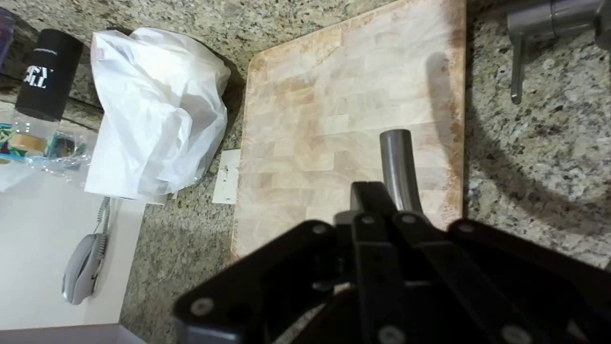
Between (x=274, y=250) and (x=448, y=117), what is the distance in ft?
1.068

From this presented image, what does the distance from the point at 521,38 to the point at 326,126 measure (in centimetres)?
24.5

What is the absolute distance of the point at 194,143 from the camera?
64.7 cm

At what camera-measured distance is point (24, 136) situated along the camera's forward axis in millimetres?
633

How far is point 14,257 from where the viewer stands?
1.642 meters

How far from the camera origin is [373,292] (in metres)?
0.083

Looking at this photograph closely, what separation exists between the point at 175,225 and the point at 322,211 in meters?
0.464

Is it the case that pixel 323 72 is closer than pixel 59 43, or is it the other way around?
pixel 323 72

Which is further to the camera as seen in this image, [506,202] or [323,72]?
[323,72]

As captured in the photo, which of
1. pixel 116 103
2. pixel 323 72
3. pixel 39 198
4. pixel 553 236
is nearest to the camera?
pixel 553 236

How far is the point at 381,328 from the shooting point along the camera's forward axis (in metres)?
0.071

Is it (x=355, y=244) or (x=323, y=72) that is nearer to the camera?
(x=355, y=244)

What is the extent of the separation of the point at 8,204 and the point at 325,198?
2376 millimetres

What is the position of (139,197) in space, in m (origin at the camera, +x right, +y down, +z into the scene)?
(-0.366, 0.054, 0.762)

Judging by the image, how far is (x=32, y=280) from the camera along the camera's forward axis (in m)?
1.400

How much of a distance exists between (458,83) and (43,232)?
1.747 metres

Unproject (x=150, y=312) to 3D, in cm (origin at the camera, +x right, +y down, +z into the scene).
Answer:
(-34.8, 30.9, 77.7)

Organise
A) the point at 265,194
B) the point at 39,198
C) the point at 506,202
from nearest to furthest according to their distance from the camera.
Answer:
the point at 506,202 → the point at 265,194 → the point at 39,198

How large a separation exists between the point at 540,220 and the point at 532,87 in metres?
0.146

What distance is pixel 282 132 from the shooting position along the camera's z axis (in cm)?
54.9

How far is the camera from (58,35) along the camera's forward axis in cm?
65.6

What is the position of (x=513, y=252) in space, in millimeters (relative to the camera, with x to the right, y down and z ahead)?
(63, 24, 108)

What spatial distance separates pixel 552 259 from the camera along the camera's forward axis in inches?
4.09
